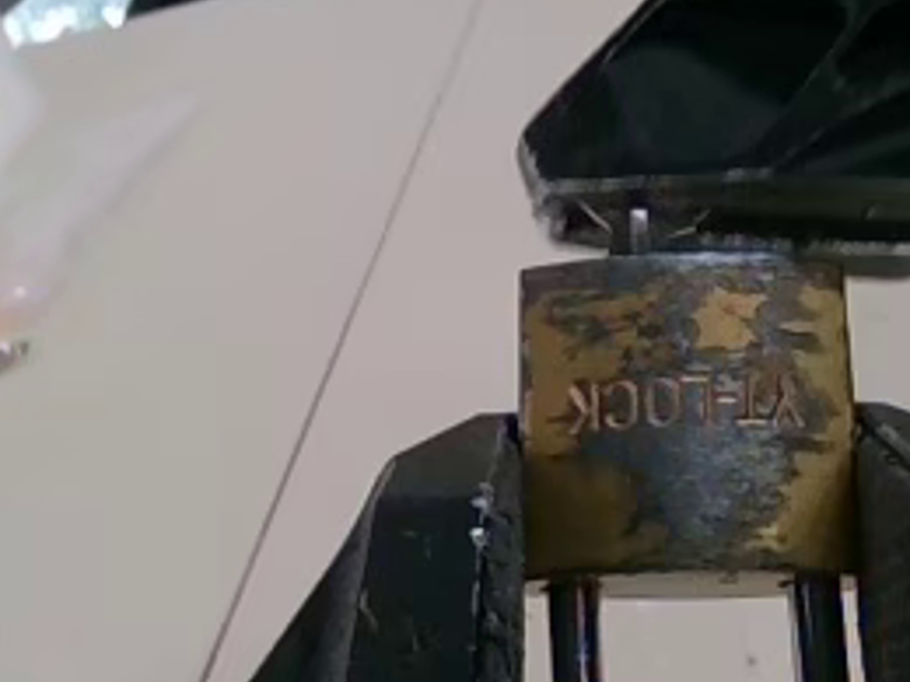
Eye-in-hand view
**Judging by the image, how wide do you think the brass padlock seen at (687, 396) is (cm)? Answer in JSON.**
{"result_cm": 2.2}

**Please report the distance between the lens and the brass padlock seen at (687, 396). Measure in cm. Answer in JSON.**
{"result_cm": 9.2}

